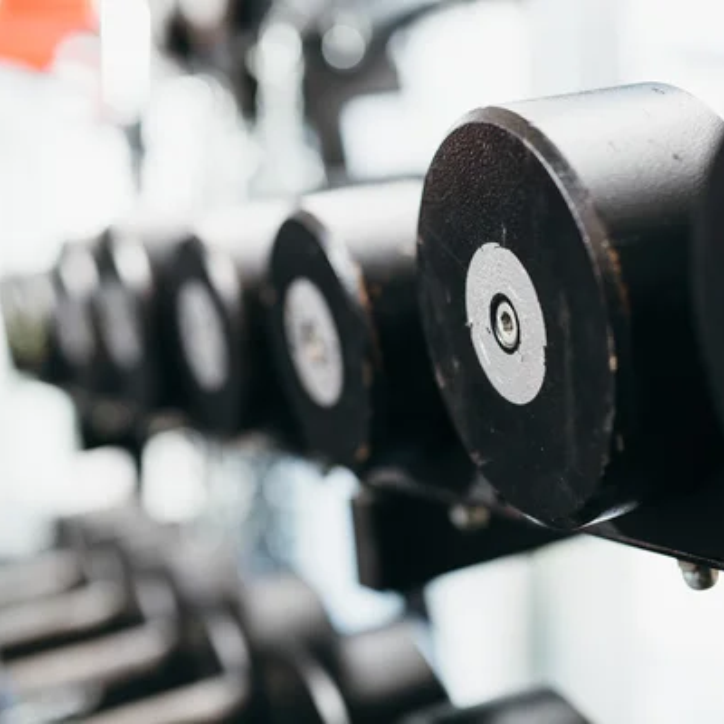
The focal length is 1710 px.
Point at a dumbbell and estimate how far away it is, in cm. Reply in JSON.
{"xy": [571, 299], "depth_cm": 51.8}
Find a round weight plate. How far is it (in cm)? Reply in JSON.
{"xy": [520, 319], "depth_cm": 54.5}
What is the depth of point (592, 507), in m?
0.533
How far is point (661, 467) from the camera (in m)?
0.524
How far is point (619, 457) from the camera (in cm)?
51.5
